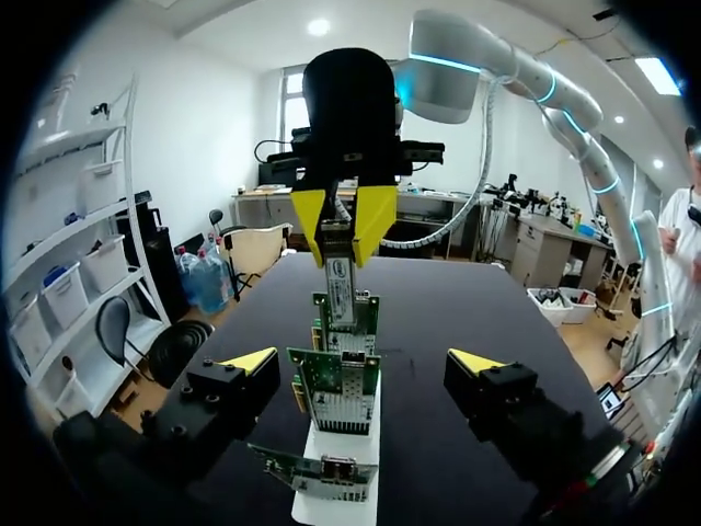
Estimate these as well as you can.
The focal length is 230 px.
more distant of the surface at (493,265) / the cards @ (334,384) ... surface at (493,265)
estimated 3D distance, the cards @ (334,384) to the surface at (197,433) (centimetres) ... 13
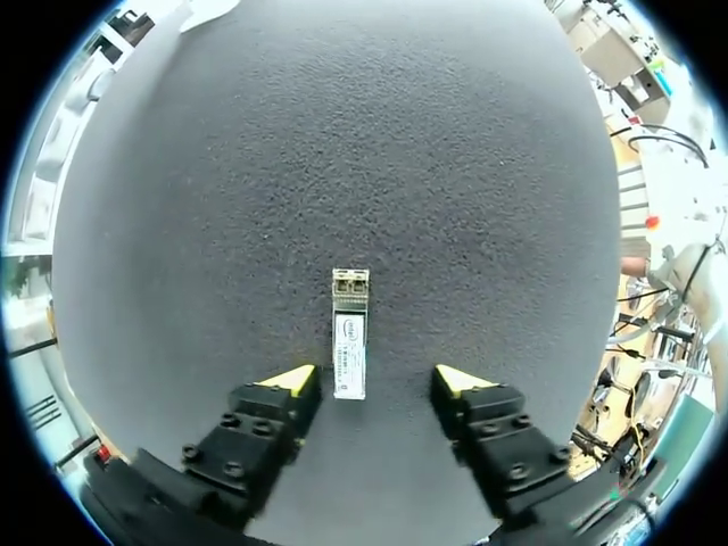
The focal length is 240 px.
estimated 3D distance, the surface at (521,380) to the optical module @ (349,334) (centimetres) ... 9
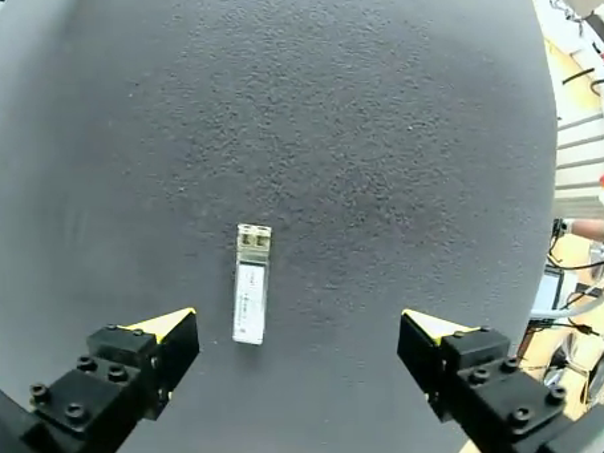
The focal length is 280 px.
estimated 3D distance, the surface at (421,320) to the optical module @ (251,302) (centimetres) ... 7
